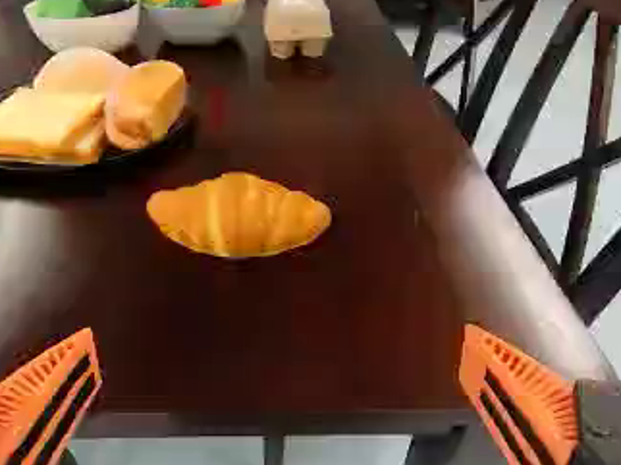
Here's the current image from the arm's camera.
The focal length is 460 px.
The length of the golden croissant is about 14.1 cm.
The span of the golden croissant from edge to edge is 6.5 cm.
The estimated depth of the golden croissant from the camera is 33.6 cm.
